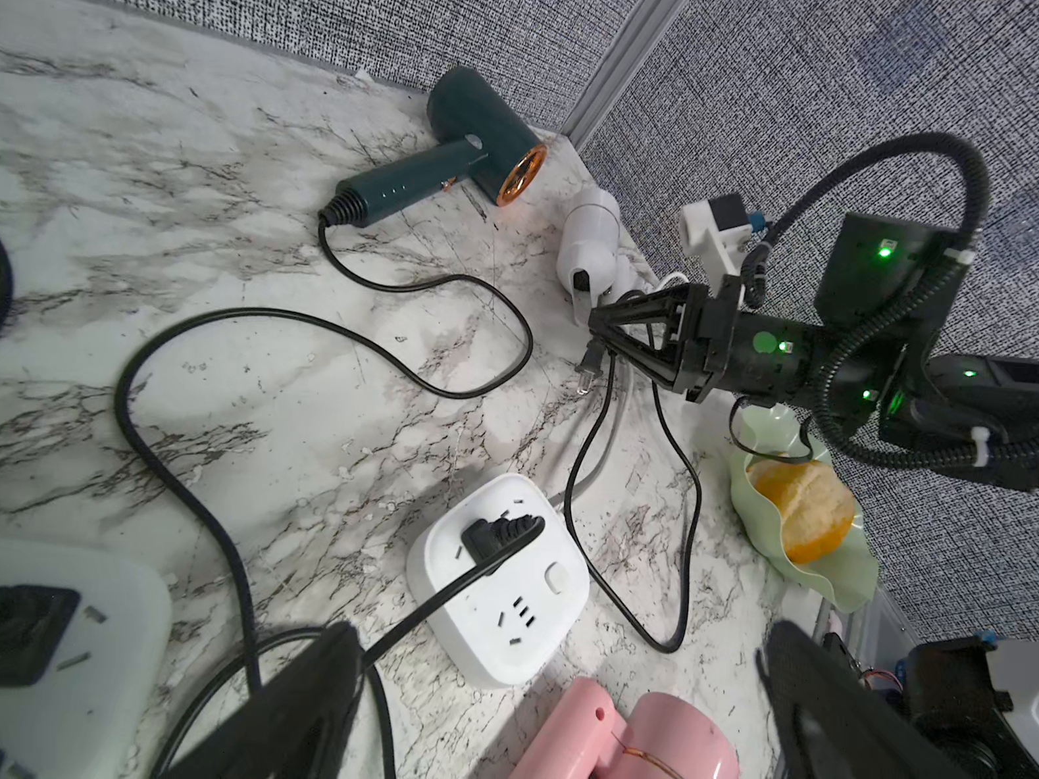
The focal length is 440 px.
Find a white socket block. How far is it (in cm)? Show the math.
Pixel: (503, 626)
Edge pixels: (436, 635), (568, 535)
Size in the image = sqrt((568 - 436)^2 + (635 - 535)^2) = 166 px
Physical size: about 9.7 cm
Distance = focal length * physical size / size in the image = 440 * 9.7 / 166 = 25.7 cm
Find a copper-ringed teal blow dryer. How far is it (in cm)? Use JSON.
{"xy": [490, 149], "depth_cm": 42.7}
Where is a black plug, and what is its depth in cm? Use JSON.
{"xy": [485, 536], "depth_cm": 24.1}
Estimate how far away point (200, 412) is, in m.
0.223
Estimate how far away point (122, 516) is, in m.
0.189
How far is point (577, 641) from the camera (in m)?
0.296
